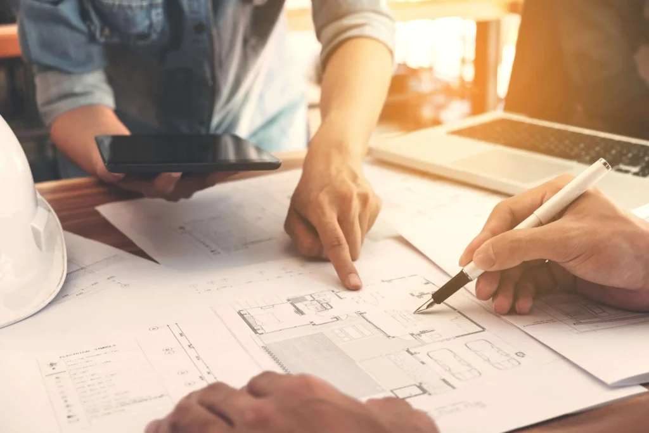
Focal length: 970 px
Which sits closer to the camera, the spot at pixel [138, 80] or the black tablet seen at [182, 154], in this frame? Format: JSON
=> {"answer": "black tablet seen at [182, 154]"}
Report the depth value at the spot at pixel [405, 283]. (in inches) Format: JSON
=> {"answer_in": 34.7}
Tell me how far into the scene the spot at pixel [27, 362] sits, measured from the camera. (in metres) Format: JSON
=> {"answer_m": 0.775}
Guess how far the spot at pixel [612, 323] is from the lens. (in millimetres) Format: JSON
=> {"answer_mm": 811}
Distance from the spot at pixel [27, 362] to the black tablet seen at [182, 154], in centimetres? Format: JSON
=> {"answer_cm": 26.3}
